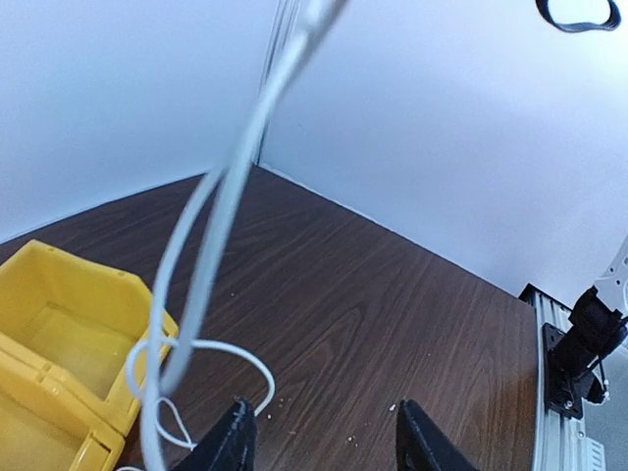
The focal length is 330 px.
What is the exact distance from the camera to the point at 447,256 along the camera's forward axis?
0.66 m

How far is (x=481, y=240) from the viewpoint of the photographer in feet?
2.01

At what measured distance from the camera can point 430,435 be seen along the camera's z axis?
0.226 ft

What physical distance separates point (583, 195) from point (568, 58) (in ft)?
0.83

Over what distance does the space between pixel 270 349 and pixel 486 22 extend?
2.061 ft

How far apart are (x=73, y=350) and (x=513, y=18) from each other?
0.79 metres

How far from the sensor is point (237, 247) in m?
0.47

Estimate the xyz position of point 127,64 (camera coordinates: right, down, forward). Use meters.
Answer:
(-0.309, -0.286, 0.406)

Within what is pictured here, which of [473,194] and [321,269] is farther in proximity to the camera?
[473,194]

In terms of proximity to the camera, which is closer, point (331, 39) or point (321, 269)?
point (321, 269)

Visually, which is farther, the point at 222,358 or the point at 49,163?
the point at 49,163

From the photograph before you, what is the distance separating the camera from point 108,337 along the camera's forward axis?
27.6 centimetres

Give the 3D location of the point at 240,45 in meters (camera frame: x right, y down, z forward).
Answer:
(-0.170, -0.416, 0.589)

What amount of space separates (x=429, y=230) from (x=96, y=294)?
0.59 metres

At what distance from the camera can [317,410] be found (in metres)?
0.28

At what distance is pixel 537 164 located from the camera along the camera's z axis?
50.5cm

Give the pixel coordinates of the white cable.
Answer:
[208,246]

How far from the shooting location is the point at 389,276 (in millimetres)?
501
